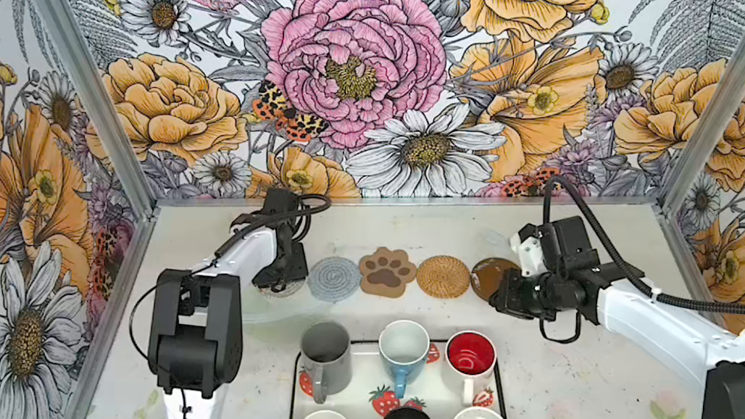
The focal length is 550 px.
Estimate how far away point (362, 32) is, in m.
0.988
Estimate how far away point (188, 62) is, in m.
1.025
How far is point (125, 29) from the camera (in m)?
0.978
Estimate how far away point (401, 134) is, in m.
1.156
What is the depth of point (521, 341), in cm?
101.6
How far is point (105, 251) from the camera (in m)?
1.116
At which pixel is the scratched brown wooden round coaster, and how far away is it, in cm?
(487, 273), 112.0 cm
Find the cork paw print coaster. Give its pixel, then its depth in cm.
(382, 273), 111.9 cm
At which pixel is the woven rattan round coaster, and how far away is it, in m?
(445, 278), 1.112 m
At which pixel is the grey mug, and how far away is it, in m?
(320, 348), 0.904 m
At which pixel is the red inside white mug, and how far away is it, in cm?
(472, 356), 95.8 cm
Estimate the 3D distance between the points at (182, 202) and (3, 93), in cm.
50.3
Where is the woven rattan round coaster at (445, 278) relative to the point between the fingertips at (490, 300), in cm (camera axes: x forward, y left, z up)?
18.1, 5.7, 3.0
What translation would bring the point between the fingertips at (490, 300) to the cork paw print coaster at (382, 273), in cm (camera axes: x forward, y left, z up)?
18.8, 18.4, 3.8
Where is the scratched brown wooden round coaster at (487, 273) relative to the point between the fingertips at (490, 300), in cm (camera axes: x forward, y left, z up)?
18.9, -3.0, 3.8
